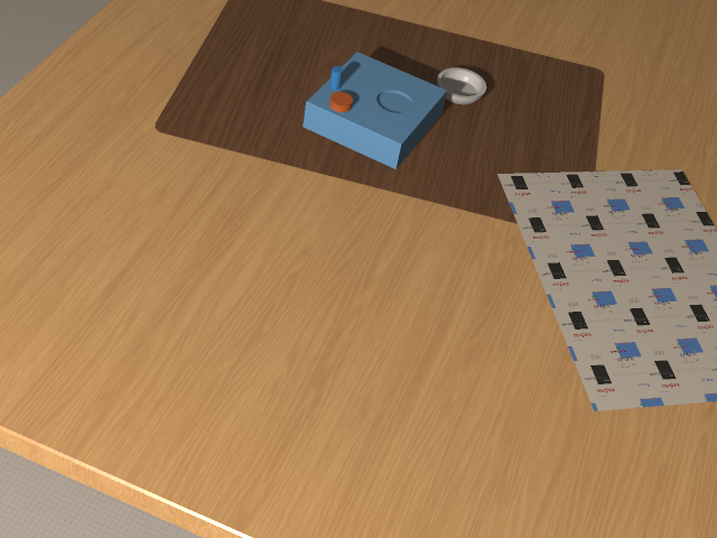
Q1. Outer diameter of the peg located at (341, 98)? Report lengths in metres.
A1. Roughly 0.023m.

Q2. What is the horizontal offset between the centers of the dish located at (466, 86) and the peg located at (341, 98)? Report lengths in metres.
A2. Roughly 0.162m.

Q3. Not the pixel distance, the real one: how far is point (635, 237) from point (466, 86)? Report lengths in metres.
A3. Roughly 0.263m.

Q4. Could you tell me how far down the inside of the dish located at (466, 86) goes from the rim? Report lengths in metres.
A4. Roughly 0.011m.

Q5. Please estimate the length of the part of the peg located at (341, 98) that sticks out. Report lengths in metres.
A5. Roughly 0.008m.

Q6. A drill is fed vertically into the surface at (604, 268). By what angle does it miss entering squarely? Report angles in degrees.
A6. Roughly 0°.

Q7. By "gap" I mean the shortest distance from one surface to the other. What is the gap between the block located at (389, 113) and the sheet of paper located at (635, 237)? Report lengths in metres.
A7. Roughly 0.089m.

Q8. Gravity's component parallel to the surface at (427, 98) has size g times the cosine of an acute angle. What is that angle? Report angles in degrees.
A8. Roughly 90°.

